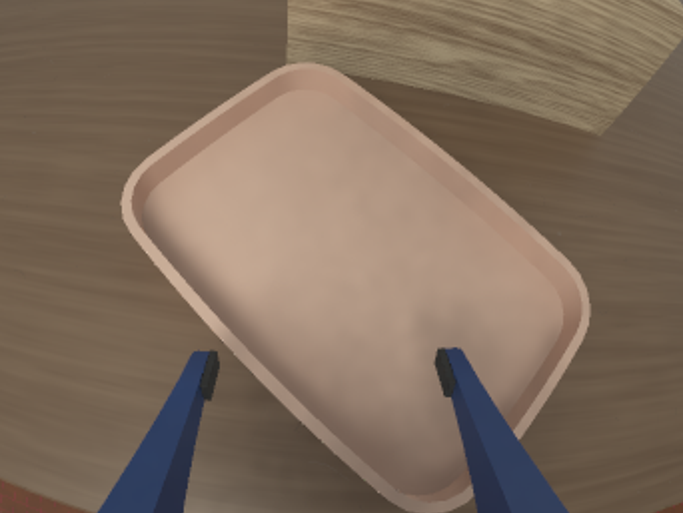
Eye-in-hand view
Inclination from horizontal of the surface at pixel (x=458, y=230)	0 deg
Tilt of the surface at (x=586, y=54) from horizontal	90 deg
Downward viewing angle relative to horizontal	68 deg
